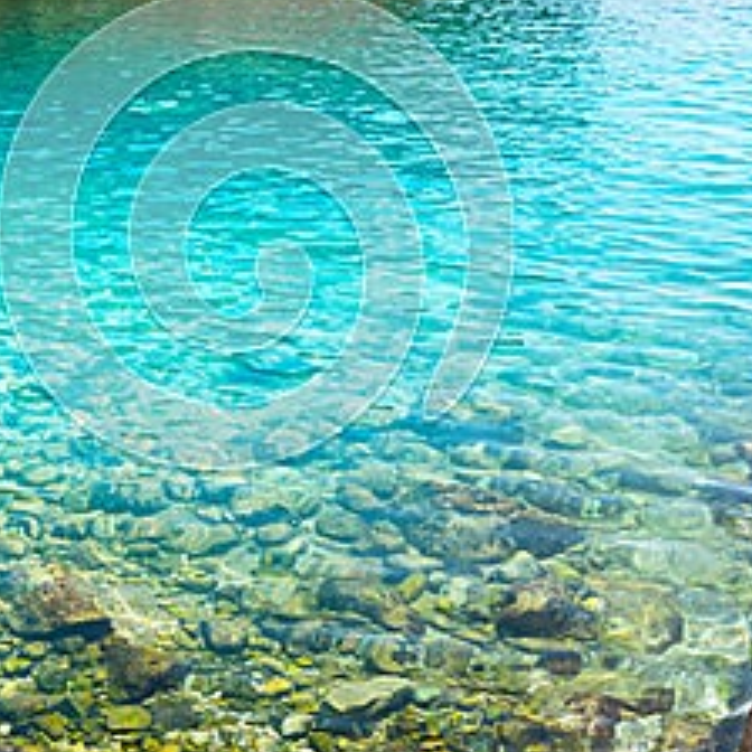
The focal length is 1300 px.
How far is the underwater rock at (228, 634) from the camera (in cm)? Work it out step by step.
Edge pixels: (199, 634), (252, 634)
Actual span ~ 26.6 cm
Apparent span = 252 - 199 = 53 px
Distance = focal length * actual span / apparent span = 1300 * 26.6 / 53 = 652.5 cm
